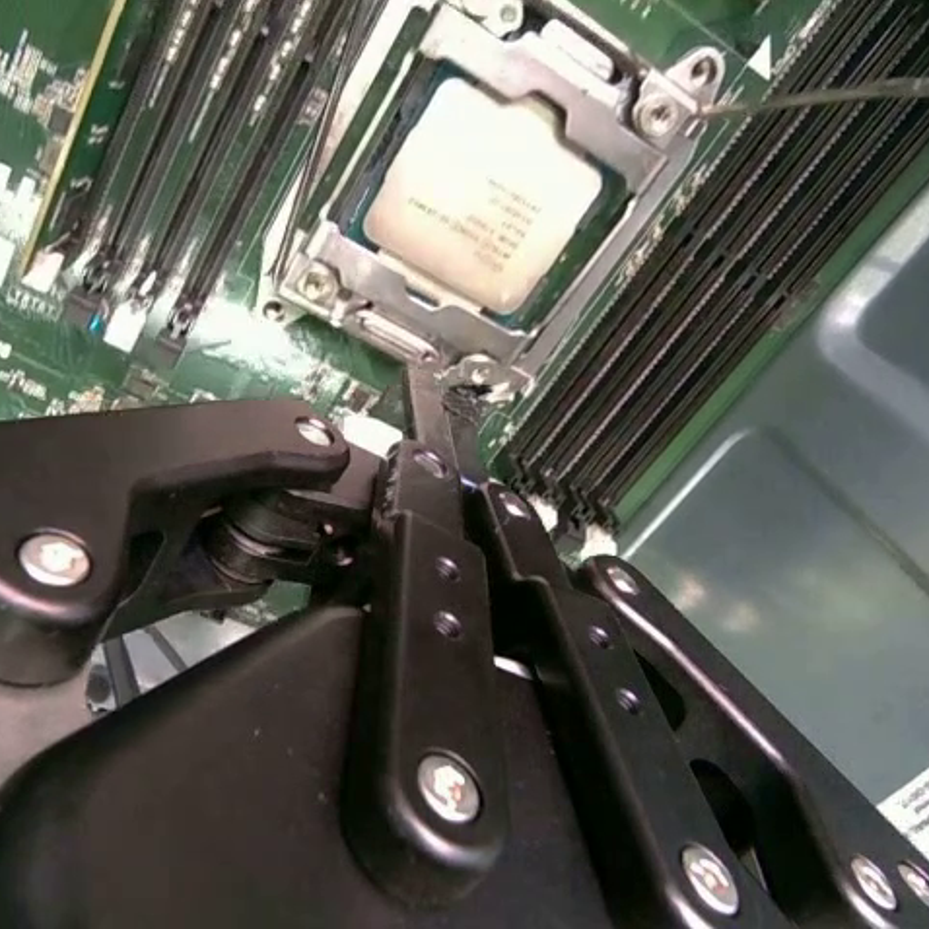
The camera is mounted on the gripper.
Let me know whether the chip at pixel 484,195 exceeds 2 cm in width. Answer yes or no.
Yes
what depth is the chip at pixel 484,195 at
No need to be exact.
17 cm
